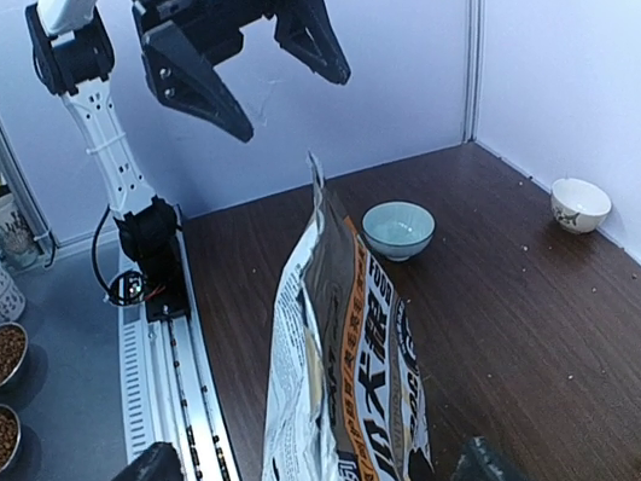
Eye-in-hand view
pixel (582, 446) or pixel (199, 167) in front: pixel (582, 446)
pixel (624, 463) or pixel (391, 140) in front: pixel (624, 463)
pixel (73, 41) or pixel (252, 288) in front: pixel (73, 41)
